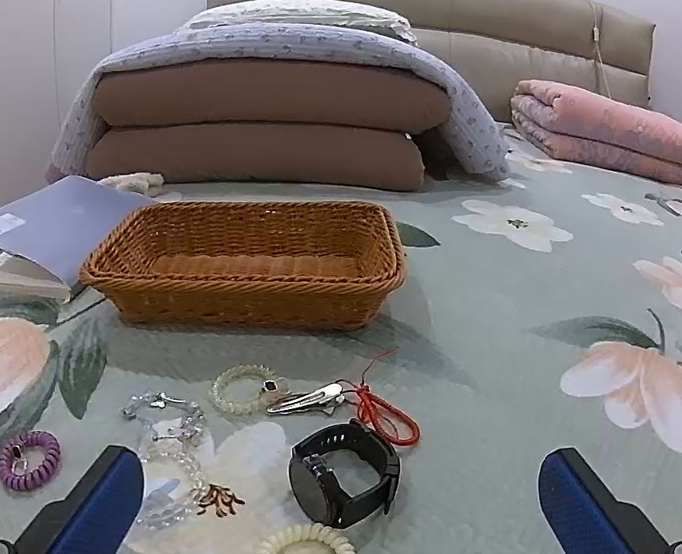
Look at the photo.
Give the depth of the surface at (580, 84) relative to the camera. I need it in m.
About 1.695 meters.
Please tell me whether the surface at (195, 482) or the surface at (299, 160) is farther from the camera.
The surface at (299, 160).
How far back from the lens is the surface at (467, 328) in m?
About 0.443 meters.
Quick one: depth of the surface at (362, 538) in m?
About 0.242 meters.
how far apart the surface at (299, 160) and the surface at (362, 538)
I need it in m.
About 0.666 meters.
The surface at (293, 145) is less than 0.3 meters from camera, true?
No.
